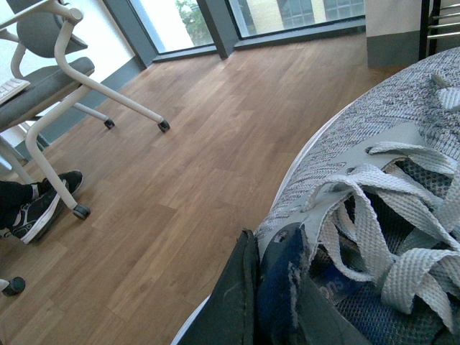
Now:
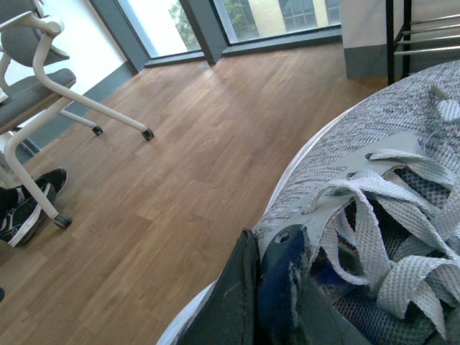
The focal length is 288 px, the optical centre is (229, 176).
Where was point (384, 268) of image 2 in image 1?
[386, 262]
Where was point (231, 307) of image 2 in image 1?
on the gripper
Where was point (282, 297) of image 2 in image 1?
on the gripper
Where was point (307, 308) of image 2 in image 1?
on the gripper
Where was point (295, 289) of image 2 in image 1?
on the gripper
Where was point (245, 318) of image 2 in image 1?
on the gripper
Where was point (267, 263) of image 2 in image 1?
on the gripper
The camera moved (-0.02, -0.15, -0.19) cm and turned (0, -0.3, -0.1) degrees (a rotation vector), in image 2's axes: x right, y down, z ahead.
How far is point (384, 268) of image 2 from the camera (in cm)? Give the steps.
Match in image 1: (386, 262)
Lens distortion: small
Corrected for the turn = (386, 262) rotated by (0, 0.3, 0.1) degrees = (388, 263)
Parallax in y = 263 - 268 = -5 px, too small to triangulate
Depth by eye ≈ 8.7 cm
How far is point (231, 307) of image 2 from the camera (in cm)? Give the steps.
Match in image 1: it moves with the camera, so can't triangulate
Depth by eye ≈ 6.3 cm
